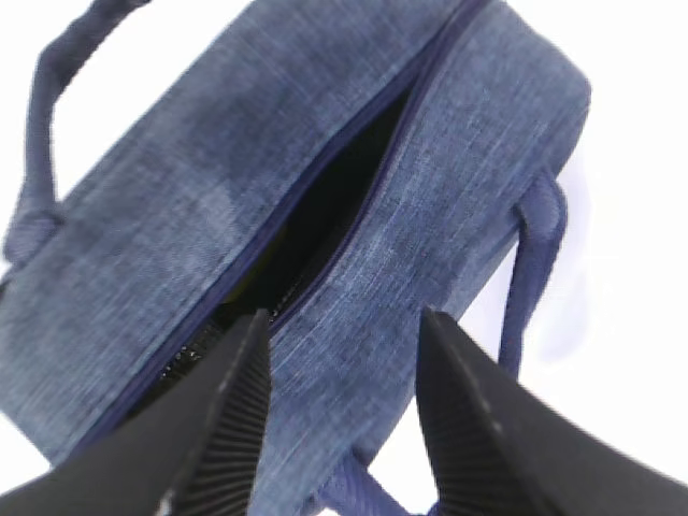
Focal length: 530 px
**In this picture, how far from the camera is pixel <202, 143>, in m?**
0.165 m or so.

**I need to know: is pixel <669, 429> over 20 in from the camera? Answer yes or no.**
No.

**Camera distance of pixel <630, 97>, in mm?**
I'd estimate 363 mm.

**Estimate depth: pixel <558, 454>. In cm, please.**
Somewhere near 6.8 cm.

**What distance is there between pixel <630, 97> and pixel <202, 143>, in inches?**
Approximately 12.5 in.

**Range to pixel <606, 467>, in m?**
Its depth is about 0.065 m.

